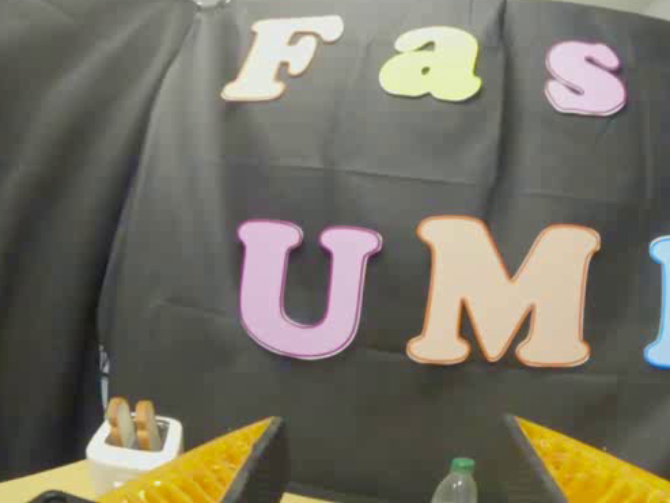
Pixel column 401, row 151 sits 888 millimetres from the camera.
Pixel column 646, row 193 sits 715 millimetres from the camera.
Pixel column 170, row 18 sits 1167 millimetres from the camera.
